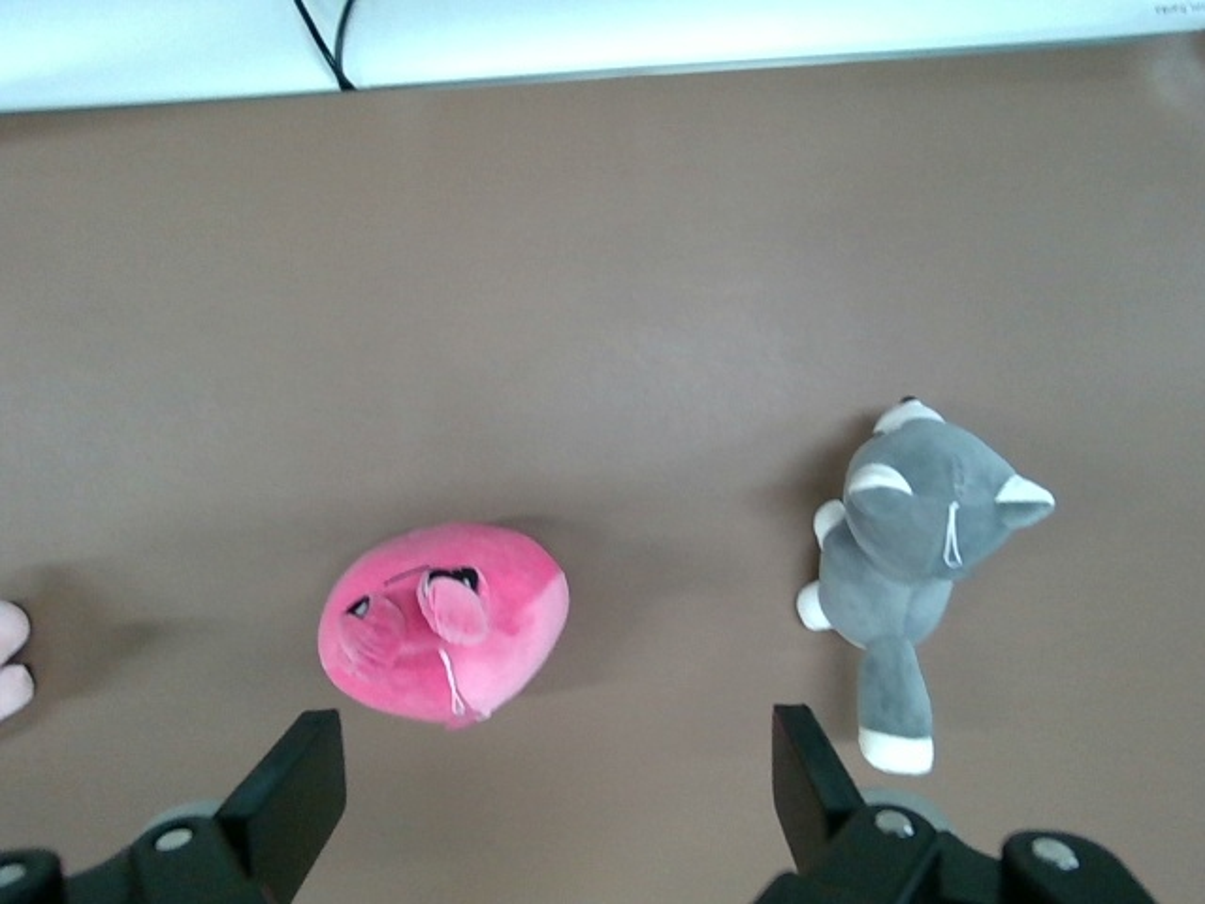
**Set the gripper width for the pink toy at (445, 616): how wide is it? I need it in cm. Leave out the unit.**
16.6

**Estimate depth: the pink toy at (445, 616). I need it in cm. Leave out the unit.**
45.3

